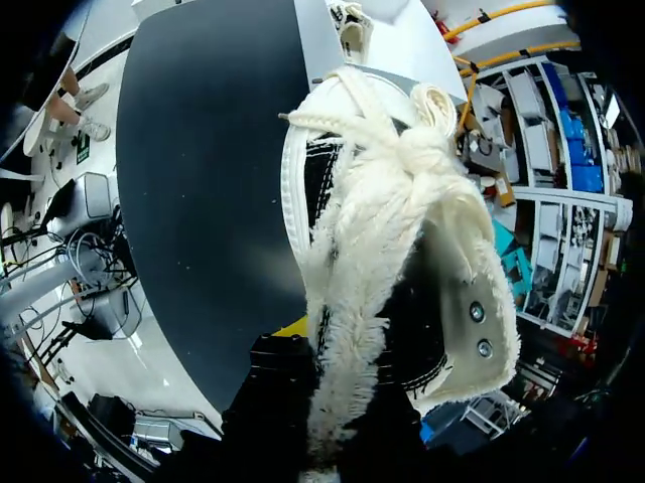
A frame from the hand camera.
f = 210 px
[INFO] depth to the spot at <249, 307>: 352 mm.
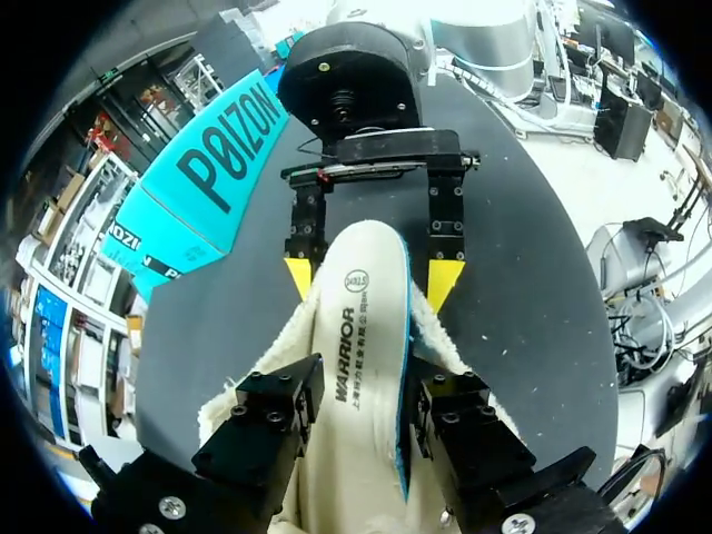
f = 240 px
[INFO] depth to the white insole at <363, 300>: 119 mm.
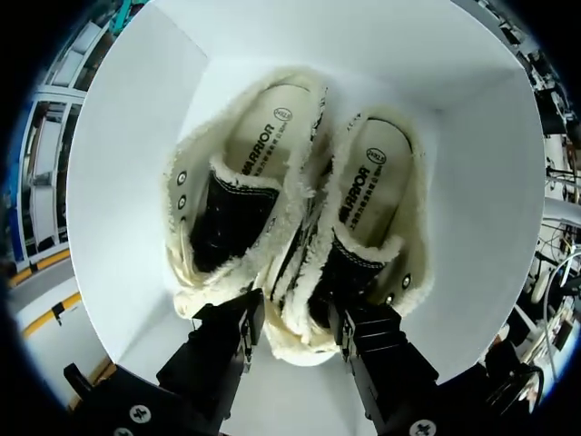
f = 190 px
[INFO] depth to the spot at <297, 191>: 96 mm.
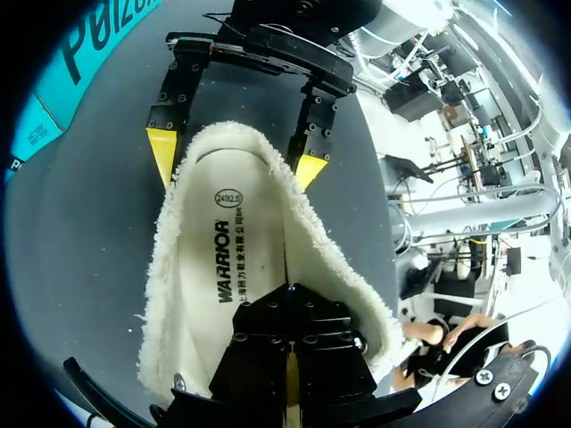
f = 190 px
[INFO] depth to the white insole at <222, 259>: 105 mm.
